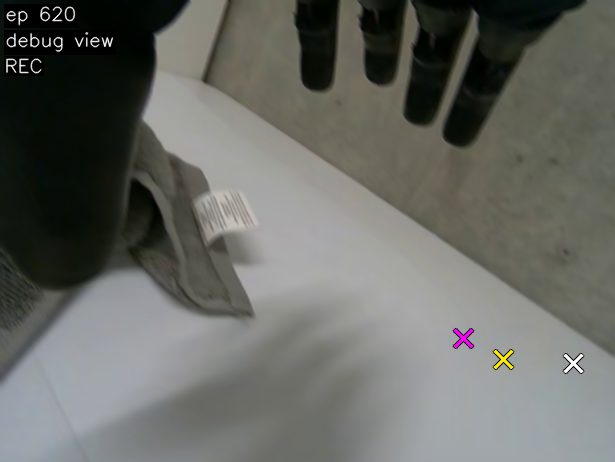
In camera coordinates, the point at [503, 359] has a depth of 38.8 centimetres.
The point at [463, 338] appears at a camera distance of 39.1 centimetres.
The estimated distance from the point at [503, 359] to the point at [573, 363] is 11.3 centimetres.
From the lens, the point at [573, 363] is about 43.6 centimetres away.
